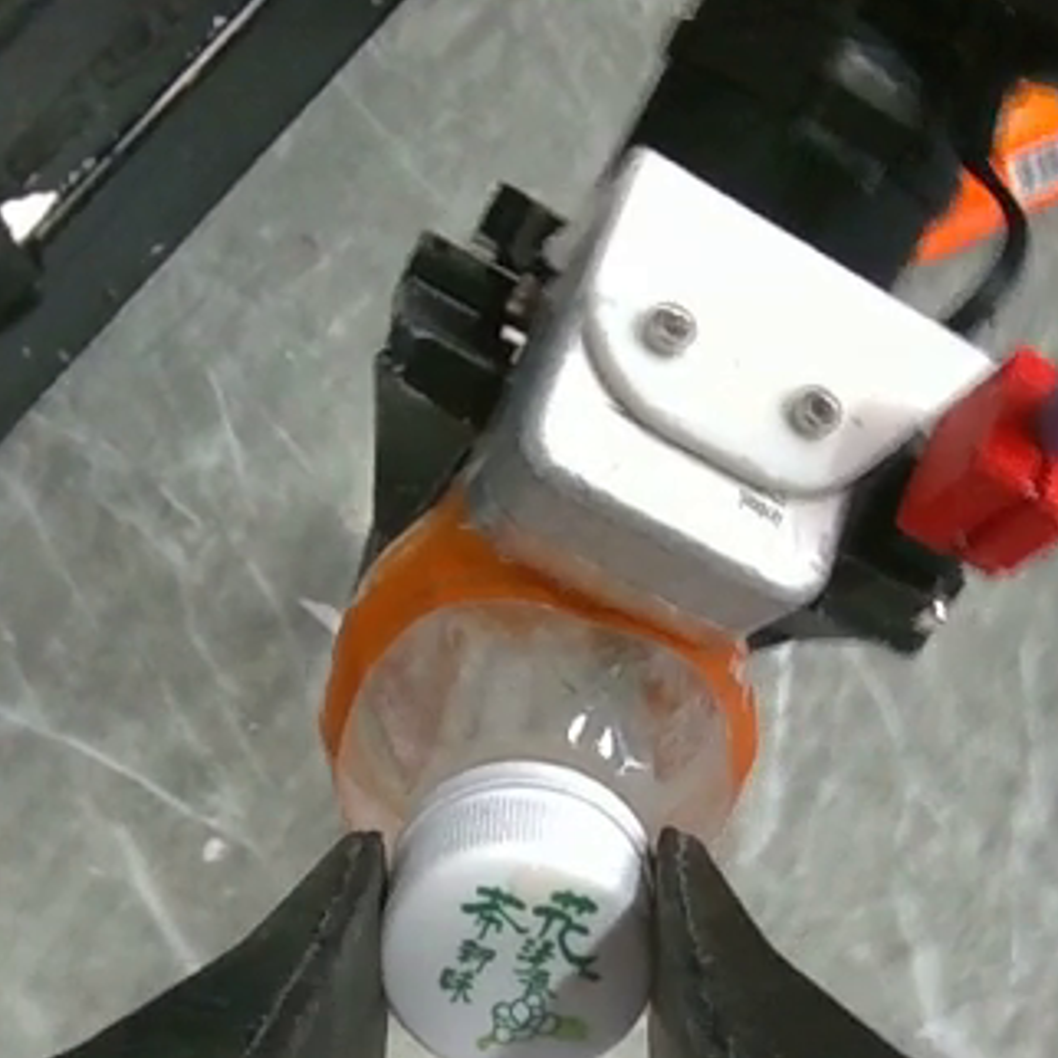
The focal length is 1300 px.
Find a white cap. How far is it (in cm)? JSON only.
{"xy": [517, 941], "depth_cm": 13.3}
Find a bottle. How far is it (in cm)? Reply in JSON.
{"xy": [524, 731], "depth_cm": 15.4}
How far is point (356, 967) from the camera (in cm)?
10.1
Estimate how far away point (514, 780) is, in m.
0.138
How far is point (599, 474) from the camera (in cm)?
14.6
